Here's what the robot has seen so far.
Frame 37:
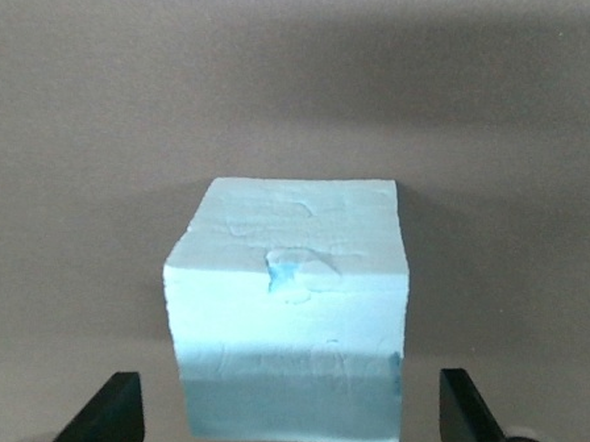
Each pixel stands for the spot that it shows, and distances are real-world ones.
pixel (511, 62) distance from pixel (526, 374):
12.1 cm.
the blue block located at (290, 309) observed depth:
12.0 cm.
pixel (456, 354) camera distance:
19.4 cm.
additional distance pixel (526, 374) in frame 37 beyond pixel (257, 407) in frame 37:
6.0 cm.
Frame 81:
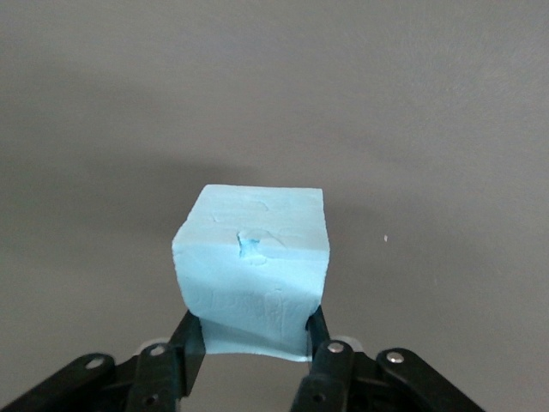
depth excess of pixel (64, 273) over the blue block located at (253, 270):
17.2 cm.
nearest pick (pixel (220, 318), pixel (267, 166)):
Pixel (220, 318).
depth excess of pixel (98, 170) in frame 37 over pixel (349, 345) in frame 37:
5.3 cm.
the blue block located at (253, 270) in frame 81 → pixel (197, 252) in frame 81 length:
2.3 cm.
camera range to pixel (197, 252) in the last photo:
12.8 cm.
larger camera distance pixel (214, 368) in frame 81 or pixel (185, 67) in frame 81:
Pixel (214, 368) in frame 81.
